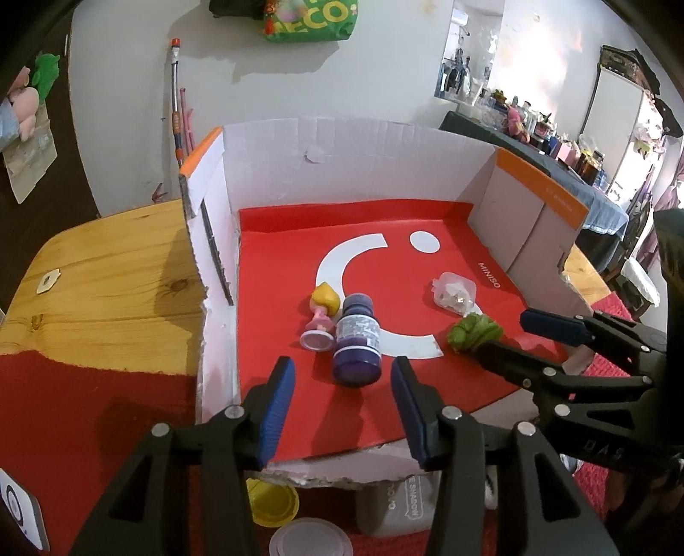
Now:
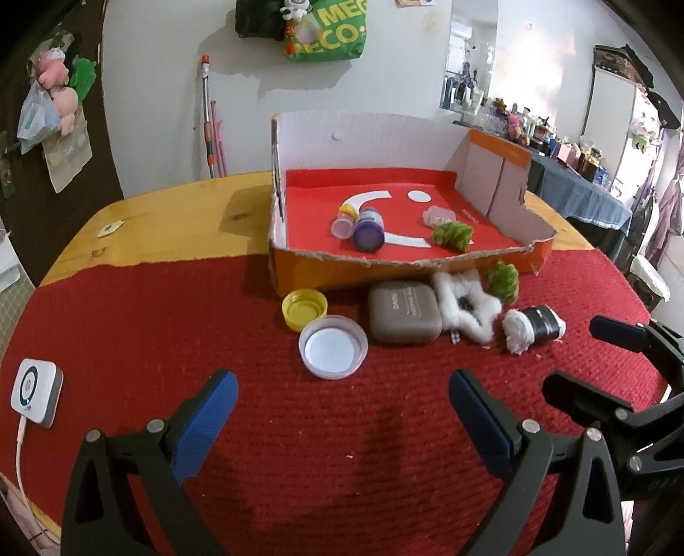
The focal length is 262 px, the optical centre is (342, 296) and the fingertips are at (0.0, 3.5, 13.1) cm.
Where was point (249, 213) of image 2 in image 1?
[190, 279]
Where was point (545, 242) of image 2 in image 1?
[591, 359]
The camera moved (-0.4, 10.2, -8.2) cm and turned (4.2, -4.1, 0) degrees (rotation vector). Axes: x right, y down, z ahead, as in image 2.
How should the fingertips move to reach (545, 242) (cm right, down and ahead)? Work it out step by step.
Same point in image 1: (591, 359)
Lens distortion: too large to triangulate
Estimated depth ≈ 18.2 cm
Right of the camera ≈ 18.3 cm
Down from the camera ≈ -4.9 cm
From the fingertips = (right, down, depth) - fingertips = (18.3, -4.9, 18.2) - (0.0, 3.5, 13.1) = (18.3, -8.4, 5.1) cm
Would closing now pinch that exact spot? no
